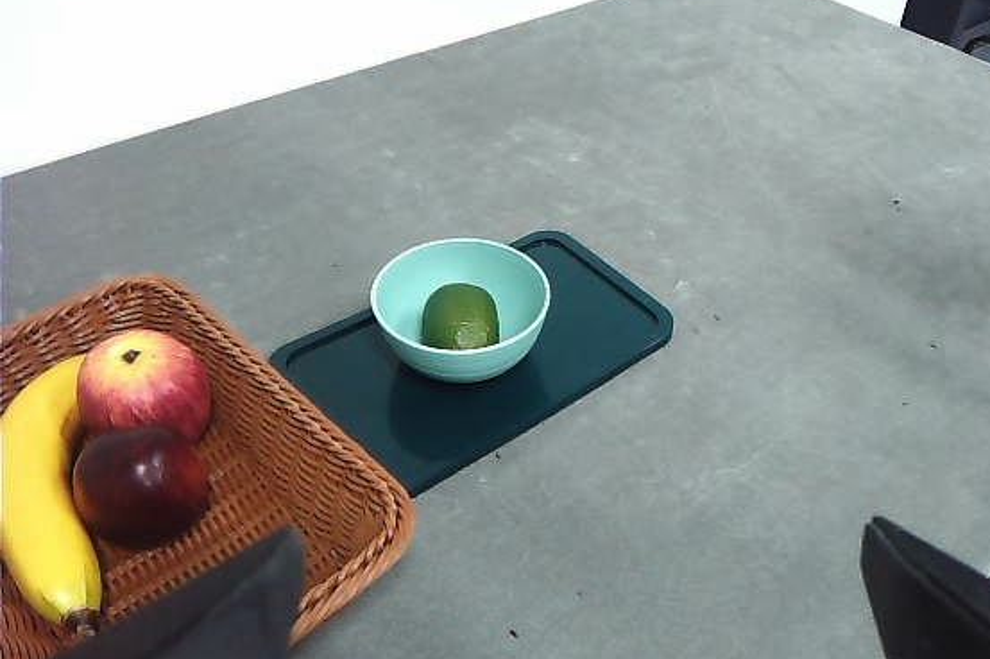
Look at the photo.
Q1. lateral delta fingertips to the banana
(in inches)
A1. 11.4 inches to the left

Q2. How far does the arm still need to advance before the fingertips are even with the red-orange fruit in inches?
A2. approximately 12.4 inches

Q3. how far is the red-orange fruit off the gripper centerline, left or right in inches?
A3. 9.8 inches to the left

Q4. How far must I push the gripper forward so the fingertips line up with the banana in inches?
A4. approximately 10.6 inches

